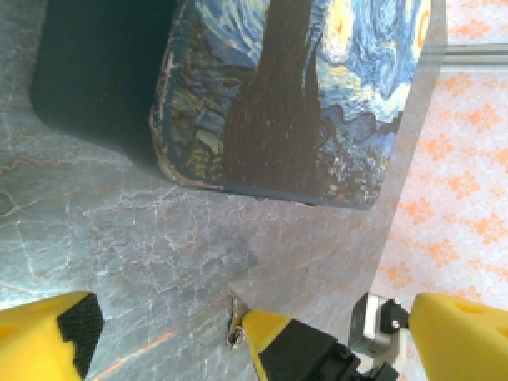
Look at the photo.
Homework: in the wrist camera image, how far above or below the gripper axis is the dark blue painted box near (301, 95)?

up: 5.7 centimeters

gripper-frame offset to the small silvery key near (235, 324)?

left: 1.4 centimeters, down: 12.9 centimeters, forward: 10.6 centimeters

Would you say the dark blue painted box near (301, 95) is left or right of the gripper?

right

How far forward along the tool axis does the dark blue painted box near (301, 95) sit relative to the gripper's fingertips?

3.1 centimeters

